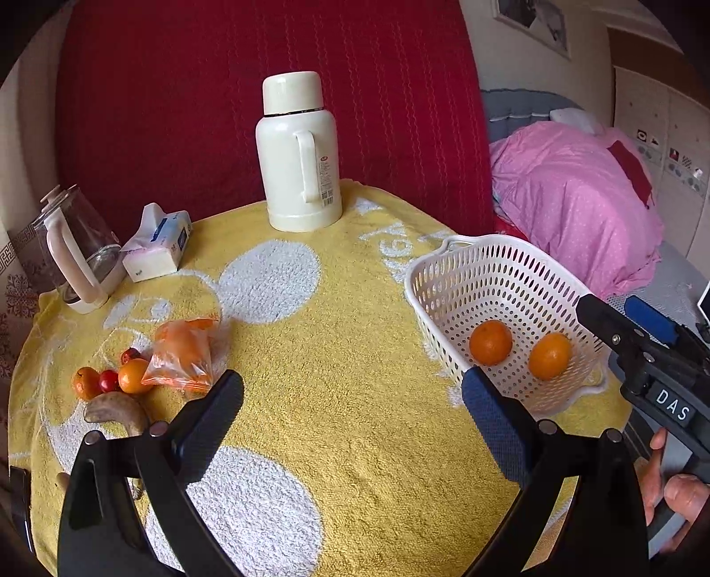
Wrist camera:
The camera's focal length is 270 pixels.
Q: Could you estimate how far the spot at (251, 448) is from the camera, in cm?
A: 17.5
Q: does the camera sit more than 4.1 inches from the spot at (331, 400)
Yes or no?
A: yes
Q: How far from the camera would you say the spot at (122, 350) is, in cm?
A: 23.8
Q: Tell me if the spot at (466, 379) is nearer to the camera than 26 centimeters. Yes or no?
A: yes
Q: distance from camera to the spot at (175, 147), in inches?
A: 25.6
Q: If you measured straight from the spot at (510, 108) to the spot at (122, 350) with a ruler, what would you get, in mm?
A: 1847
